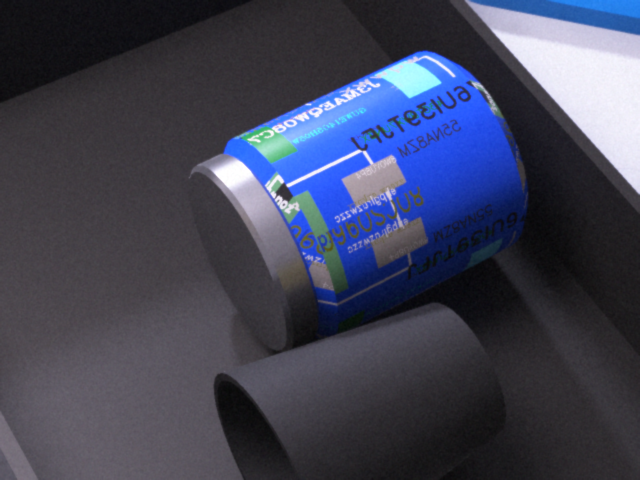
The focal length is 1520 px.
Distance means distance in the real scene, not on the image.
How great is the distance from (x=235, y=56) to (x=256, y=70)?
13mm

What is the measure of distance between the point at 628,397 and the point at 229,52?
0.252 m

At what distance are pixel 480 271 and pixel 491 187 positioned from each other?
0.073 m

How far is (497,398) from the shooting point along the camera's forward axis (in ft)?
1.833

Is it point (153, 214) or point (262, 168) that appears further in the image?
point (153, 214)

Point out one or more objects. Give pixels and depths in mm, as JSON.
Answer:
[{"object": "cup", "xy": [365, 403], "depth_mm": 535}]

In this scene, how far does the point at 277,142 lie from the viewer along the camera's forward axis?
0.585 metres

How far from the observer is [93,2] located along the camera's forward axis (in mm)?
690

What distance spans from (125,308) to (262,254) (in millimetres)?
99

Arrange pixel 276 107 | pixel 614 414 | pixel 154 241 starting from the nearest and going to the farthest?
pixel 614 414 < pixel 154 241 < pixel 276 107

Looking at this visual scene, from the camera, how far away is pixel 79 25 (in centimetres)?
69.6

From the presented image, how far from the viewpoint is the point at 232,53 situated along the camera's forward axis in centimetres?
72.9

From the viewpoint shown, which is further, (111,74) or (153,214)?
(111,74)

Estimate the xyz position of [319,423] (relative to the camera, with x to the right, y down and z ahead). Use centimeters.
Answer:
(0.0, 6.3, 52.6)

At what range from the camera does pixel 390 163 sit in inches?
22.85

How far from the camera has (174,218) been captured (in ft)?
2.199

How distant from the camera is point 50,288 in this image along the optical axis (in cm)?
64.7

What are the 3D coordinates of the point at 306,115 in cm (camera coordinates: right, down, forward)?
(-0.5, -4.9, 59.7)
